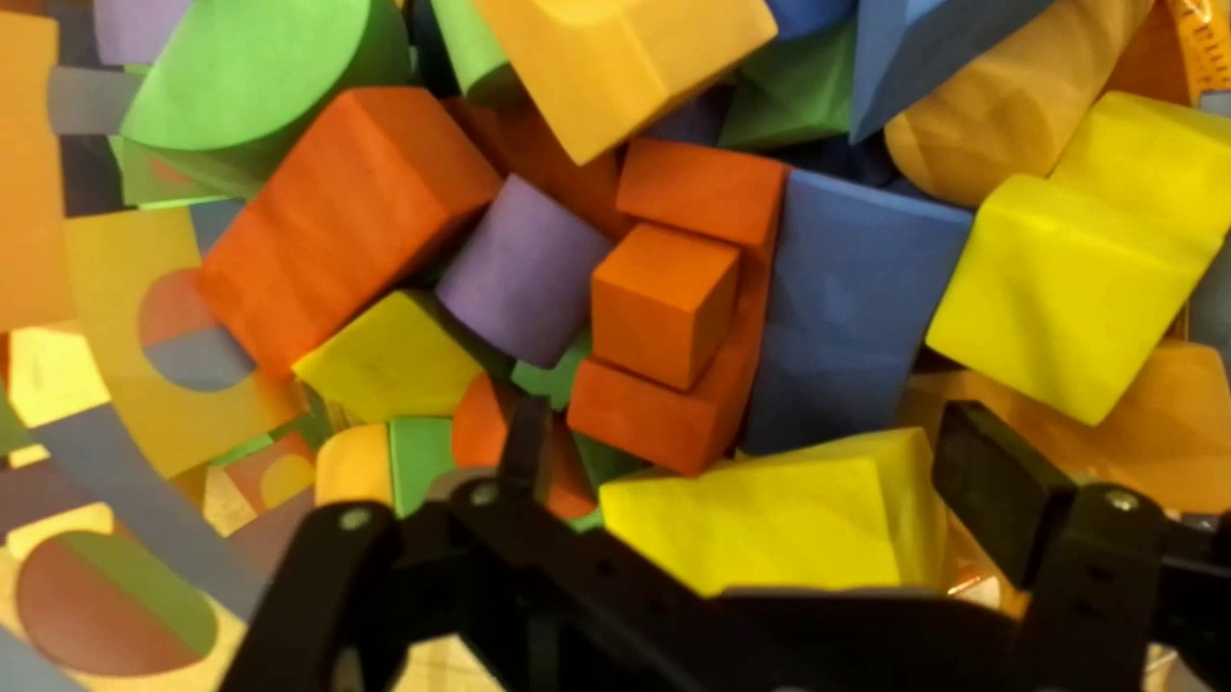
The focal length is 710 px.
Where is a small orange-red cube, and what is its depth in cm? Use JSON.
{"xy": [665, 306], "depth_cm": 15.0}
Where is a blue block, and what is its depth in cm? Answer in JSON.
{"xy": [851, 317], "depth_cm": 15.9}
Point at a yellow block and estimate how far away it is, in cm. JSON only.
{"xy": [750, 518], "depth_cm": 15.9}
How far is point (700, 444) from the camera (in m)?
0.160
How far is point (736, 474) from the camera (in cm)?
15.9
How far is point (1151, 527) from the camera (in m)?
0.108
